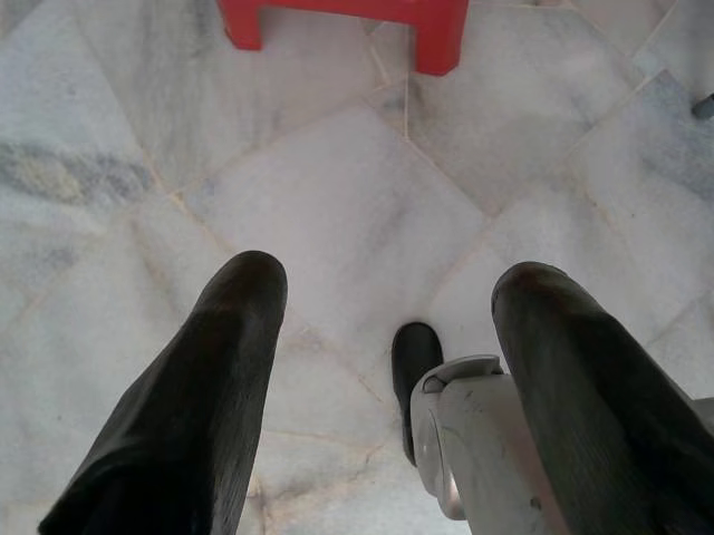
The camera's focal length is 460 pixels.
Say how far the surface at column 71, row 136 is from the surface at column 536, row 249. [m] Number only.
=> 0.71
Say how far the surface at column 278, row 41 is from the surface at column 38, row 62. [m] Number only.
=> 0.37
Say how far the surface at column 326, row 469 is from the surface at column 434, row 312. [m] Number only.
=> 0.27
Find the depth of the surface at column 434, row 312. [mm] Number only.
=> 644
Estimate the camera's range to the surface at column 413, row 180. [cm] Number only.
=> 66
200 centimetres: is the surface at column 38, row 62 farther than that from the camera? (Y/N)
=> N
